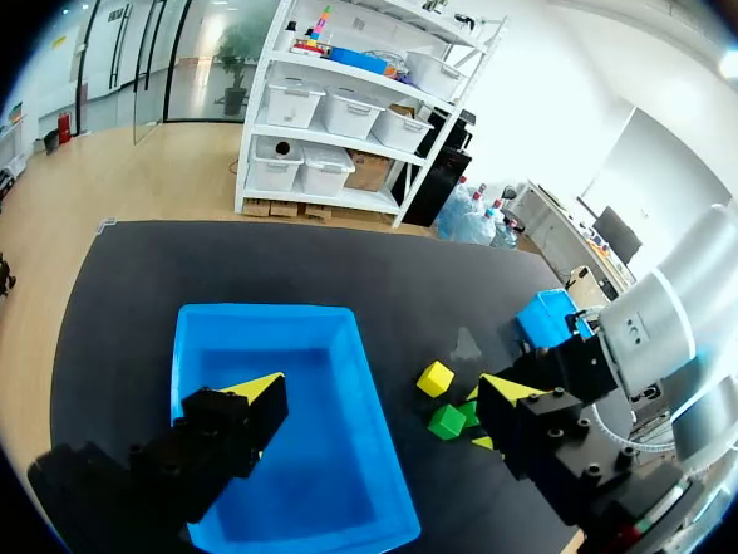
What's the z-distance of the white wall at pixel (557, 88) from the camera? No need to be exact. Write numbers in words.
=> Five feet.
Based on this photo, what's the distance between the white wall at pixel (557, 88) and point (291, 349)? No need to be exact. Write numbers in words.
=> Ten feet.
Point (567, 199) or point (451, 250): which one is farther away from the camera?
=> Point (567, 199).
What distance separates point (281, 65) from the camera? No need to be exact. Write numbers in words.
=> Four feet.
